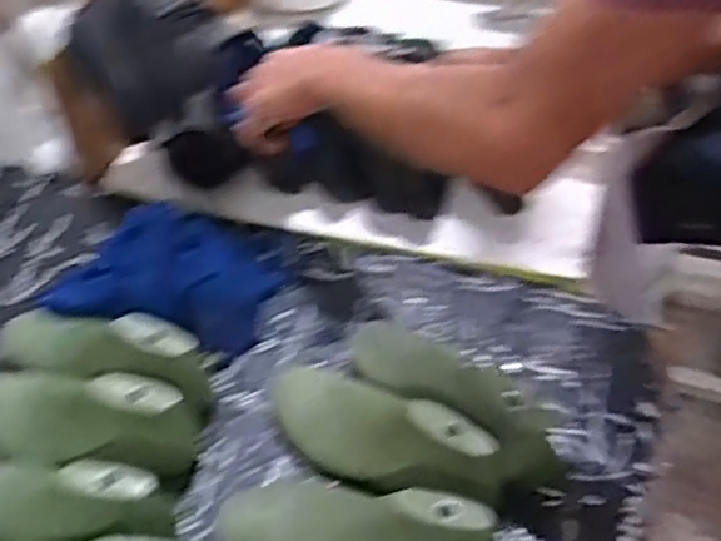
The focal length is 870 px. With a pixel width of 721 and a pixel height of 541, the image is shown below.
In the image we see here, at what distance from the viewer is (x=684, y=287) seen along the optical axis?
6.228 feet

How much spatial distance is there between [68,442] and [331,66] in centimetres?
37.0

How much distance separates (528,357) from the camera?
0.786 m

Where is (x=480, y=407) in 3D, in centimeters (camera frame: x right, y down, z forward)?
(9.0, 10.4, 66.3)

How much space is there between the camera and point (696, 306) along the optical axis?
73.74 inches

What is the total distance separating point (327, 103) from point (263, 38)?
0.324 metres

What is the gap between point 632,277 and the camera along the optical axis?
109.0 centimetres

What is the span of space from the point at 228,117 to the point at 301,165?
160 millimetres

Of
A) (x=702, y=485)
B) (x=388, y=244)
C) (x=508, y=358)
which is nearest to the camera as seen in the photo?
(x=508, y=358)

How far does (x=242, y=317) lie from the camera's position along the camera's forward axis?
2.638ft

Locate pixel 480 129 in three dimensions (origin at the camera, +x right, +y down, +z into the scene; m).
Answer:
(0.078, -0.092, 0.575)

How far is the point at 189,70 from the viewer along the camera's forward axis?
0.824 m

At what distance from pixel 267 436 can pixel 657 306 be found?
4.270ft

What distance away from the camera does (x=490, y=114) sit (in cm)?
56.2

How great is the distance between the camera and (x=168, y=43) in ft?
2.690

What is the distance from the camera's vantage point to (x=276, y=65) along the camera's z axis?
2.520 ft

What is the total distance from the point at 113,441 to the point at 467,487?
28.5cm

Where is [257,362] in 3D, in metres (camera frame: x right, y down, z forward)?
(-0.093, 0.083, 0.782)

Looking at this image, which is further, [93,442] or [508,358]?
[508,358]

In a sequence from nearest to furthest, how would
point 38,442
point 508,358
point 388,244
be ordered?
point 38,442, point 508,358, point 388,244

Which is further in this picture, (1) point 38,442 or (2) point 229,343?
(2) point 229,343

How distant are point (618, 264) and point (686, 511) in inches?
28.28

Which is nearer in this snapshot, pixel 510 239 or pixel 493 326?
pixel 493 326
